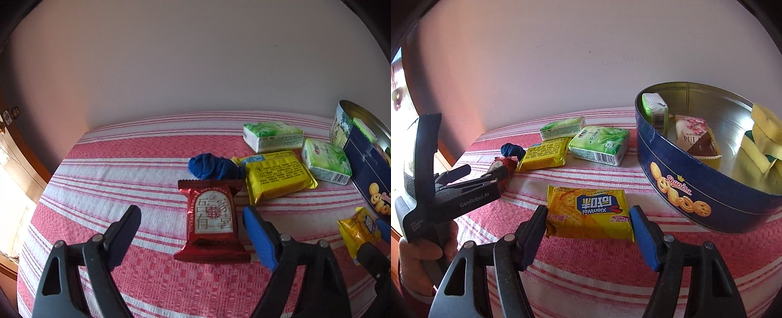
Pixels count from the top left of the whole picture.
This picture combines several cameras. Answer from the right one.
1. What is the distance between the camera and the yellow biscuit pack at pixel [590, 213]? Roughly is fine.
11cm
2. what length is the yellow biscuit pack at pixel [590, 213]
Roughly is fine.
6cm
